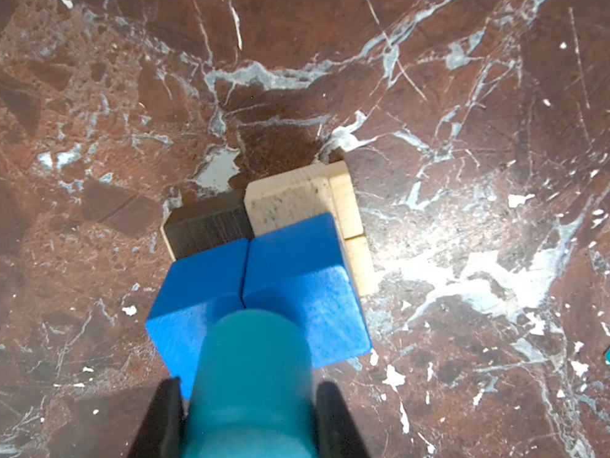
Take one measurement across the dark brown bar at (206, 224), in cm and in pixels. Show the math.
Real span ≈ 3.0 cm
Edges: (164, 237), (245, 213)
Span in the image = √((245 - 164)² + (237 - 213)²) = 84 px
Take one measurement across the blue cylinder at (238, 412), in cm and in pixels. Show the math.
Real span ≈ 2.6 cm
Edges: (188, 412), (311, 412)
Span in the image = 311 - 188 = 123 px
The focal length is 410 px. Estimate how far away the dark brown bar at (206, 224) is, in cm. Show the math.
Depth = focal length × real span / span in the image = 410 × 3.0 / 84 = 14.6 cm
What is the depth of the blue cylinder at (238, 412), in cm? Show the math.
Depth = focal length × real span / span in the image = 410 × 2.6 / 123 = 8.7 cm
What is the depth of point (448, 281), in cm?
17.8
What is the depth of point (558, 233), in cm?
16.8
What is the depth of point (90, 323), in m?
0.196
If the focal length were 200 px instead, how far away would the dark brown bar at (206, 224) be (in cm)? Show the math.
Depth = focal length × real span / span in the image = 200 × 3.0 / 84 = 7.1 cm
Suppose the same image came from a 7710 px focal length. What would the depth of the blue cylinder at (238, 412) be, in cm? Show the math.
Depth = focal length × real span / span in the image = 7710 × 2.6 / 123 = 163.0 cm
